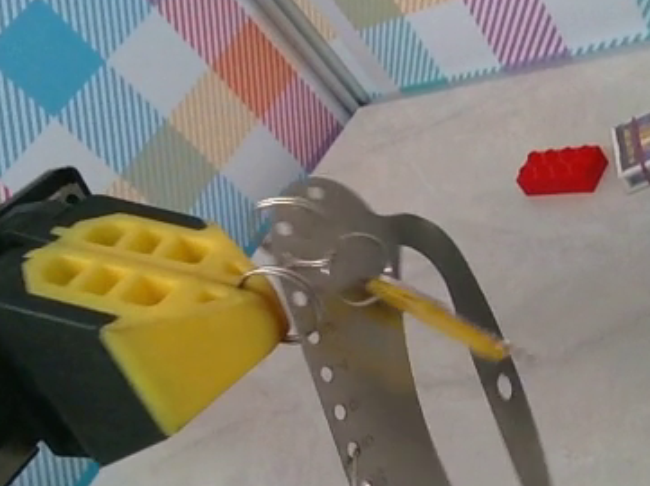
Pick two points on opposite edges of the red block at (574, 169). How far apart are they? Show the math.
True size ≈ 6.6 cm
Edge pixels: (518, 173), (605, 167)
Size in the image = sqrt((605 - 518)^2 + (173 - 167)^2) = 87 px
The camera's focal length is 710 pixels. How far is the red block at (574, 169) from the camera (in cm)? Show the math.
Depth = focal length * true size / size in the image = 710 * 6.6 / 87 = 53.9 cm
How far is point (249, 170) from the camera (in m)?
0.892
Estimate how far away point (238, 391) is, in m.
0.670
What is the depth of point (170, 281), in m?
0.174
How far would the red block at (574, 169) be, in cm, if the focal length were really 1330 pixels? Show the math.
Depth = focal length * true size / size in the image = 1330 * 6.6 / 87 = 100.9 cm
